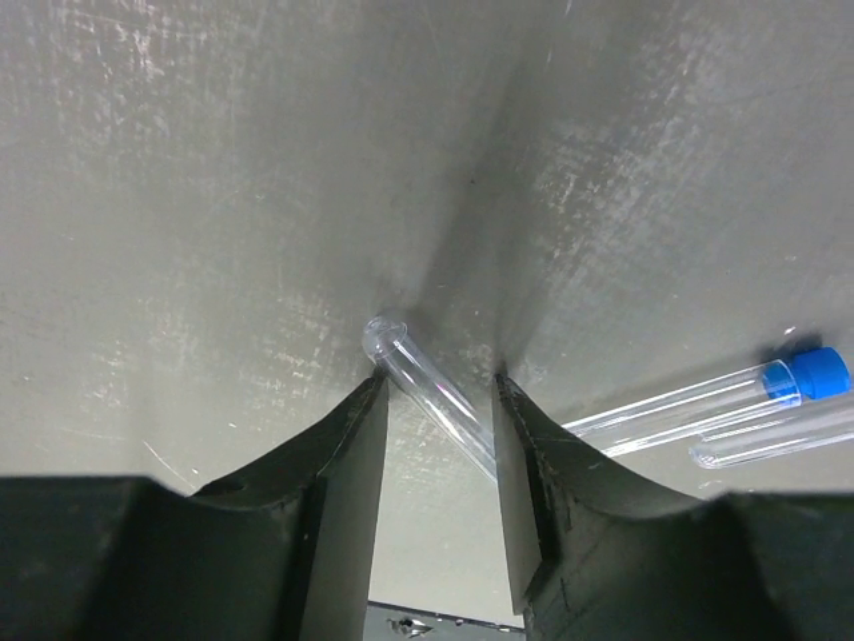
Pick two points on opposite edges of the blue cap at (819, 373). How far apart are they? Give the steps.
True size: about 1.2 cm
Edge pixels: (813, 350), (826, 396)
Apparent size = sqrt((826 - 813)^2 + (396 - 350)^2) = 48 px
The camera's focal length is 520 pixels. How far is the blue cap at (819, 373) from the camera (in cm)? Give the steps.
Depth = focal length * true size / apparent size = 520 * 1.2 / 48 = 13.0 cm
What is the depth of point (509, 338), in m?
0.138
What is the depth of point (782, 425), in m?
0.157
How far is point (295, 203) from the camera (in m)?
0.116
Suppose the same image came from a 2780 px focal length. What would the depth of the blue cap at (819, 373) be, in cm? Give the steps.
Depth = focal length * true size / apparent size = 2780 * 1.2 / 48 = 69.5 cm
